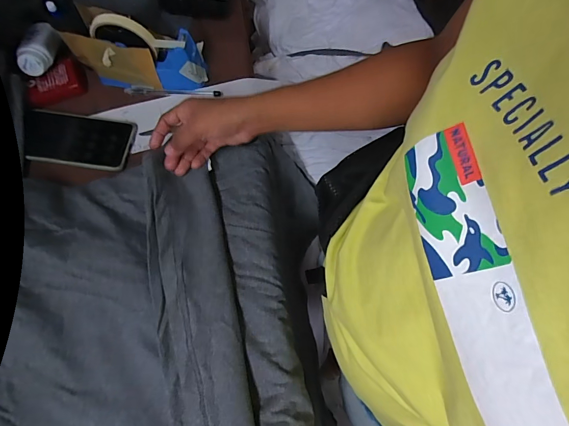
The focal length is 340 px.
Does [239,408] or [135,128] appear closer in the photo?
[239,408]

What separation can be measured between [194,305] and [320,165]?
38.7cm

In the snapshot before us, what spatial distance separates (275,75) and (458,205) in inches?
22.67

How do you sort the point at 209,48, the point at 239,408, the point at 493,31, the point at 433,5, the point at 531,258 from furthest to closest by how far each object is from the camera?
the point at 433,5 → the point at 209,48 → the point at 239,408 → the point at 493,31 → the point at 531,258

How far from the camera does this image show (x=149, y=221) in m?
0.409

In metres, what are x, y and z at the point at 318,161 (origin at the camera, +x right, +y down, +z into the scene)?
(0.066, -0.100, 0.672)

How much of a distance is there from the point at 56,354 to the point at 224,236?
0.219m

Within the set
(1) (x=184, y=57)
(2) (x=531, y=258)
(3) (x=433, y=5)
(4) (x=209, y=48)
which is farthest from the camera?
(3) (x=433, y=5)

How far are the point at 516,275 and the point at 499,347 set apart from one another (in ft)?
0.108

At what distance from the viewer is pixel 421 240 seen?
194 millimetres

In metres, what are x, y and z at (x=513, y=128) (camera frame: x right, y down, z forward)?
(0.110, -0.041, 0.165)

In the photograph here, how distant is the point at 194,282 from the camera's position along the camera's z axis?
1.308 ft

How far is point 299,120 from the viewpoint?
392mm

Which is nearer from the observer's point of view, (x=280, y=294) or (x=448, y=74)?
(x=448, y=74)

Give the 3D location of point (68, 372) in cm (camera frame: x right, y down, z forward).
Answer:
(-23.3, 17.2, 37.0)

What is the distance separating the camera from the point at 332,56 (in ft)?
2.332

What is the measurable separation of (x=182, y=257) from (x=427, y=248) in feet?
0.973

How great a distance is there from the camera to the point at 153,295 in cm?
39.4

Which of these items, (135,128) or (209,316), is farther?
(135,128)

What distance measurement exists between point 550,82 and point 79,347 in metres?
0.462

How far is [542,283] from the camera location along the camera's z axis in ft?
0.479

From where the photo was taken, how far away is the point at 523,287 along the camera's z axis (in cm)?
15.2

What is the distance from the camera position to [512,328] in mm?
151
